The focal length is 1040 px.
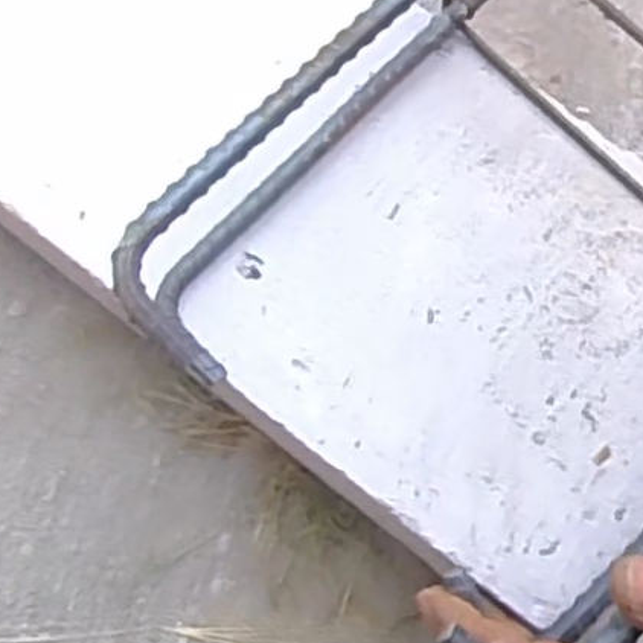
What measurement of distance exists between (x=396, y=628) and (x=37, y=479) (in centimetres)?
20.0

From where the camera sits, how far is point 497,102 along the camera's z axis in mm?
487

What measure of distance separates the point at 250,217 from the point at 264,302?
38 mm

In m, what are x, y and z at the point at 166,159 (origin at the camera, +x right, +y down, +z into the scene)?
(-0.071, -0.074, 0.473)

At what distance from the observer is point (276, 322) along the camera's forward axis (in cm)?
45.9

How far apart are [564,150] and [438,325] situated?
0.340ft

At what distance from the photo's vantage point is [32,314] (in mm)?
560

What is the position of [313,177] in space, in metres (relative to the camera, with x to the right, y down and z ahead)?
(-0.004, -0.066, 0.474)

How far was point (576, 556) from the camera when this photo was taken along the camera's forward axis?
0.441 meters

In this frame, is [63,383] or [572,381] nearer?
[572,381]

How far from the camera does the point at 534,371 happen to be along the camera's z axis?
1.507ft

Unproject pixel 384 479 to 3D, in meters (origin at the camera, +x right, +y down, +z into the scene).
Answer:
(0.027, 0.068, 0.447)

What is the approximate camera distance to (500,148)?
48.2cm

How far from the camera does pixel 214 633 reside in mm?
526

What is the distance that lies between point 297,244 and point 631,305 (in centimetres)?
15.2

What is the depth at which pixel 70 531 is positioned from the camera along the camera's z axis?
20.95 inches

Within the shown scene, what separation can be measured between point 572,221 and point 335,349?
0.123m

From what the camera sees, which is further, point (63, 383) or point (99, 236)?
point (63, 383)

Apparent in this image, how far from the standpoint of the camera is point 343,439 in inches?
17.68

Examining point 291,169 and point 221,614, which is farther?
point 221,614
